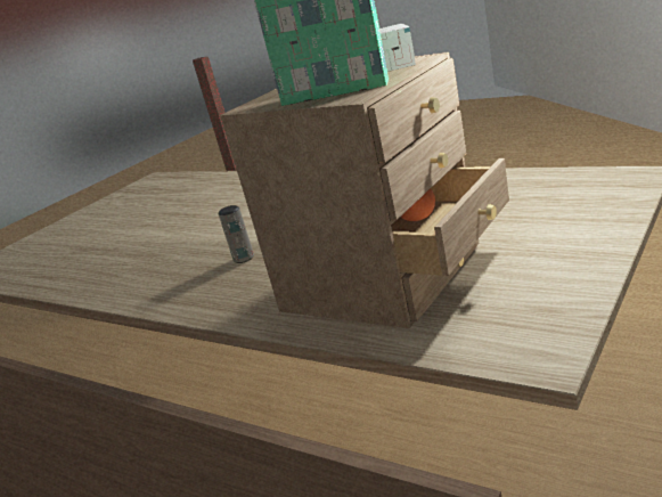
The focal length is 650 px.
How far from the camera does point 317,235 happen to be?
3.842 ft

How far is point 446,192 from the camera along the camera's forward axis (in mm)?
1351

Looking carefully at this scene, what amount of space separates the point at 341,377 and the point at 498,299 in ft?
4.521

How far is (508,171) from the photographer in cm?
174.3

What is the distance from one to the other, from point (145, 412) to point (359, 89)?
604 millimetres

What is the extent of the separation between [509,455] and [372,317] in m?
0.985

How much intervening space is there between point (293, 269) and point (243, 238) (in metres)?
0.356

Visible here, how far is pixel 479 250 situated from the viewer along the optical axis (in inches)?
53.86

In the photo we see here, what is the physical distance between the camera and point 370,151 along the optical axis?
1026 millimetres

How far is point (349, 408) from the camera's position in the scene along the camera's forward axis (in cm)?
229.2

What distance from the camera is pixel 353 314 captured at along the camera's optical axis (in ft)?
3.984

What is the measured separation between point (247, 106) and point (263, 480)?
65.3cm

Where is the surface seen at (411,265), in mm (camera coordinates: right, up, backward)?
(137, -28, -1104)

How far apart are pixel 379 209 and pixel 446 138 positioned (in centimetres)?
24.3

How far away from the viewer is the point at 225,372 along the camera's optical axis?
106.04 inches

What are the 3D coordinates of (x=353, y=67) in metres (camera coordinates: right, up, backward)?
(0.038, 0.296, -1.074)

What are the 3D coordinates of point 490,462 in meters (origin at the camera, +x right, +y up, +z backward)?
(0.471, -0.631, -1.911)

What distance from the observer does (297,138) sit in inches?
43.01
